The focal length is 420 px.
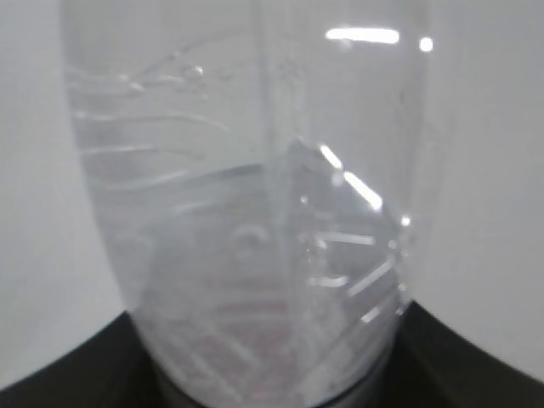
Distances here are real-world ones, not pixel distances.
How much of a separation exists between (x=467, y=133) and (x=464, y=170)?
3.1cm

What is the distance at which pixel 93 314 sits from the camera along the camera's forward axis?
328mm

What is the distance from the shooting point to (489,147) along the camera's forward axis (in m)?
0.324

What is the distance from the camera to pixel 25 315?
0.902 ft

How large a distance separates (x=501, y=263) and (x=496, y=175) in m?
0.065

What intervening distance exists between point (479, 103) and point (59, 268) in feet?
1.148

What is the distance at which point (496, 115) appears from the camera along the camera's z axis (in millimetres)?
333

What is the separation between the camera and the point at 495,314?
11.54 inches

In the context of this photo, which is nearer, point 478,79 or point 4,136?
point 4,136

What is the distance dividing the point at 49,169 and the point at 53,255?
0.208 ft

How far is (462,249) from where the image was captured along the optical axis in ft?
0.996

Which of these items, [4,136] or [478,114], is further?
[478,114]

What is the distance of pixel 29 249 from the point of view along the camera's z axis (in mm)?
283

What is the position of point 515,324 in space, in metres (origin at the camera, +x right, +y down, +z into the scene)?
(0.168, 0.094, 0.293)

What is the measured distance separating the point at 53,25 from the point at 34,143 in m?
0.102

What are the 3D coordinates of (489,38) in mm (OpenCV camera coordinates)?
(180, -126, 352)

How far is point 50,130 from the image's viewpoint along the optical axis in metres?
0.318

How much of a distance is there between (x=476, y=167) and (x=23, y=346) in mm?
341

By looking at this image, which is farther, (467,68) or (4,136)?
(467,68)

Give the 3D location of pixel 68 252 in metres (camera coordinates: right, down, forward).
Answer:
(-0.158, 0.049, 0.324)

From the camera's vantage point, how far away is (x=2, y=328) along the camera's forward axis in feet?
0.831
